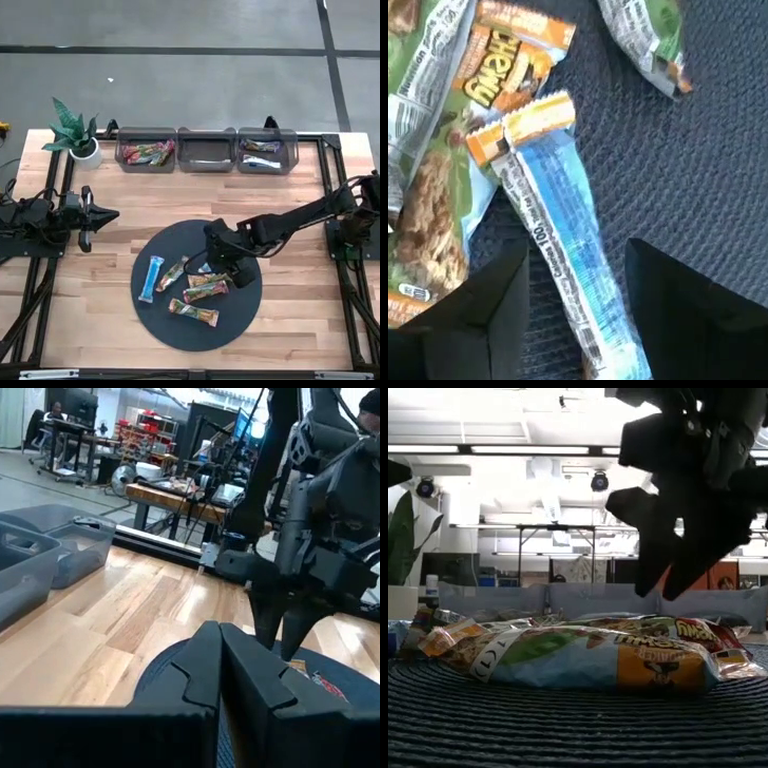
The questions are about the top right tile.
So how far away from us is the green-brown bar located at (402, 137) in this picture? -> The distance from the camera to the green-brown bar located at (402, 137) comes out to 0.126 m.
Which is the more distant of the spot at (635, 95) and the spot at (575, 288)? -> Of the spot at (635, 95) and the spot at (575, 288), the more distant from the viewpoint is the spot at (635, 95).
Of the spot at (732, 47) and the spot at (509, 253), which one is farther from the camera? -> Between the spot at (732, 47) and the spot at (509, 253), the one that lies farther from the camera is the spot at (732, 47).
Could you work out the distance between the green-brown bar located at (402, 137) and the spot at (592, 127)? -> From the green-brown bar located at (402, 137) to the spot at (592, 127) it is 0.082 m.
